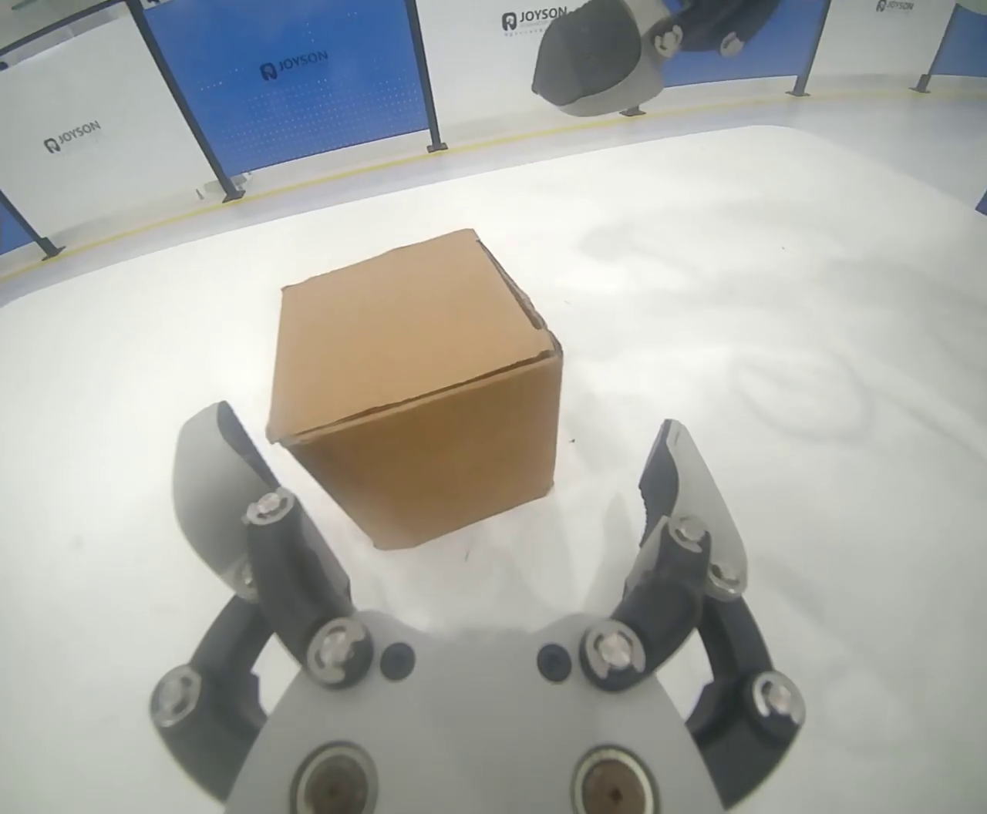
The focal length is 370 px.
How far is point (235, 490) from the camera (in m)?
0.08
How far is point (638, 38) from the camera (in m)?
0.12
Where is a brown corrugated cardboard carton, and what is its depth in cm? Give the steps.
Location: (419, 371)
Edges: (276, 441), (557, 345)
Apparent size = sqrt((557 - 276)^2 + (441 - 345)^2) = 297 px
Actual size: about 7.6 cm
Depth = focal length * actual size / apparent size = 370 * 7.6 / 297 = 9.5 cm
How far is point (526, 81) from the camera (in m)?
2.43
